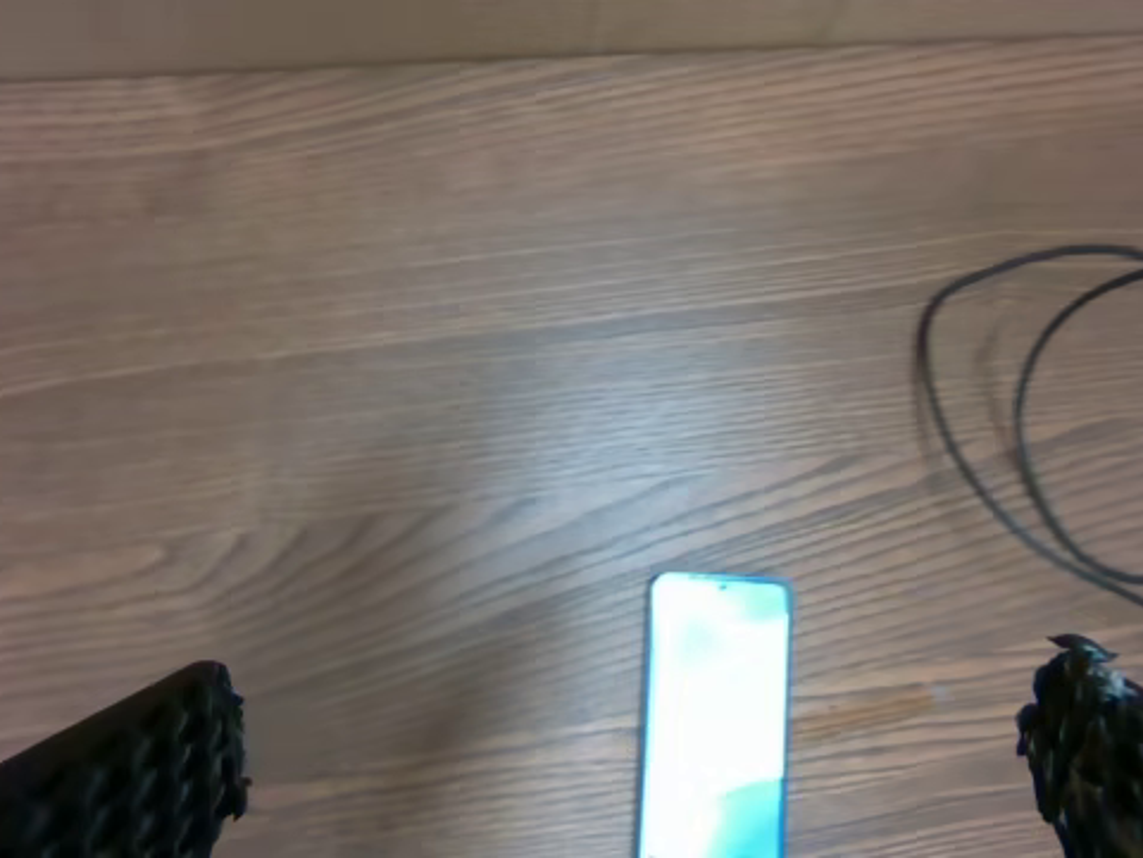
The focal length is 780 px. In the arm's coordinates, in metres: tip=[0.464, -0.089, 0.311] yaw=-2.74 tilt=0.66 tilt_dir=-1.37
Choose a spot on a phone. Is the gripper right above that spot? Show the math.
Phone: pixel (720, 616)
Spot straight below the gripper: (516, 604)
Offset right in the image ≈ 0.107 m
Offset up in the image ≈ -0.004 m
Image right, in the arm's axes = (cos(yaw), sin(yaw)) = (cos(-2.74), sin(-2.74)) = (-0.920, -0.391)
Image up, in the arm's axes = (-sin(yaw), cos(yaw)) = (0.391, -0.920)
Move = offset right × image right + offset up × image up = 0.107 × (-0.920, -0.391) + (-0.004) × (0.391, -0.920) = (-0.100, -0.038) m
New position = tip + move = (0.464, -0.089) + (-0.100, -0.038) = (0.364, -0.127) m
Distance to move = √((-0.100)² + (-0.038)²) = 0.107 m
Lined up (within 0.02 m)? 0.107 ≥ 0.02, so no
